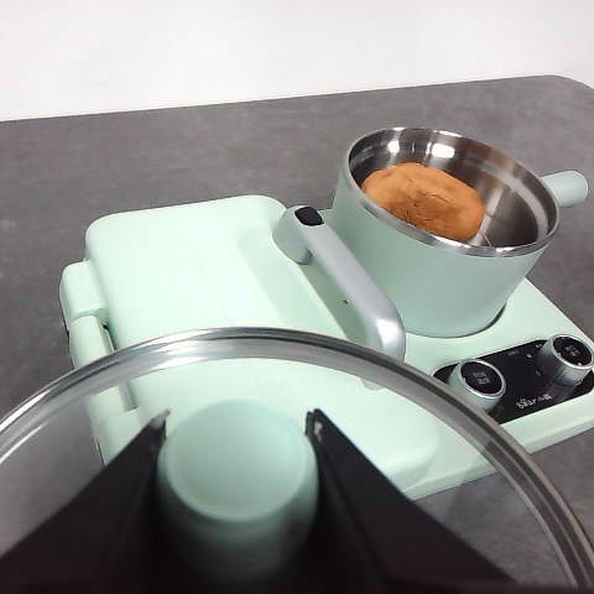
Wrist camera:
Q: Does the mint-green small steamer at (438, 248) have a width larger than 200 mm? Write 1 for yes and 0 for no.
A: 0
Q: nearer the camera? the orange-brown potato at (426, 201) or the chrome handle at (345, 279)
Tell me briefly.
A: The chrome handle, it seems.
